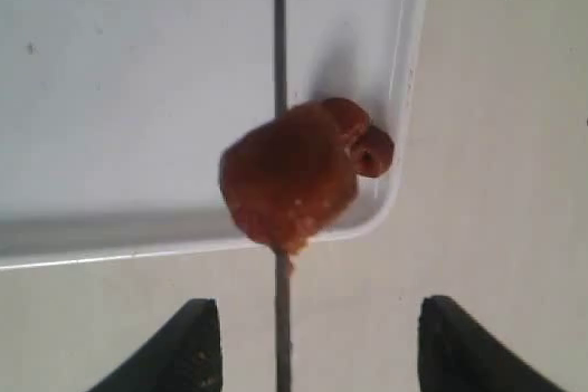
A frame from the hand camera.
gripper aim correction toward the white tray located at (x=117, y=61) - 8.4 cm left and 4.1 cm up
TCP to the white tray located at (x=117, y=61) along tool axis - 14.0 cm
